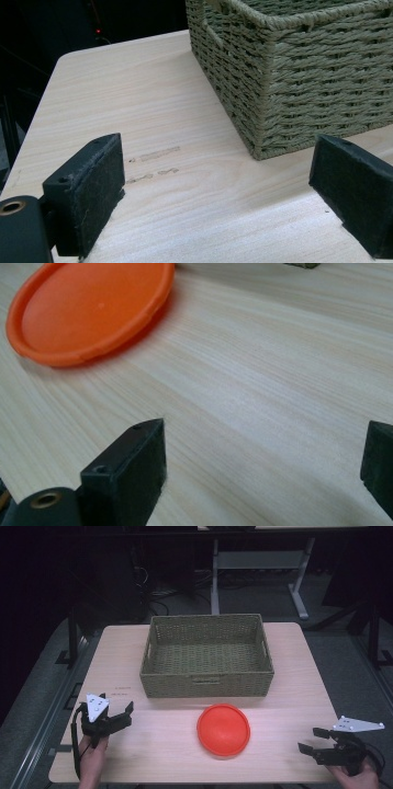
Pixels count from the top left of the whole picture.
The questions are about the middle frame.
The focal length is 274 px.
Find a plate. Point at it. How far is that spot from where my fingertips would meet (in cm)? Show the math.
Where the fingertips would meet: pixel (258, 430), depth ≈ 11.2 cm
Plate: pixel (89, 311), depth ≈ 23.7 cm
Ahead = object depth - fingertip depth = 23.7 - 11.2 = 12.5 cm
Right of the fingertips ≈ -13.8 cm
Down from the fingertips ≈ -9.6 cm
Straight-line distance = √(ahead² + right² + down²) = √(12.5² + (-13.8)² + (-9.6)²) = 20.9 cm
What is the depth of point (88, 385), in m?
0.195
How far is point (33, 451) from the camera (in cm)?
17.4
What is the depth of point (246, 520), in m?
0.124
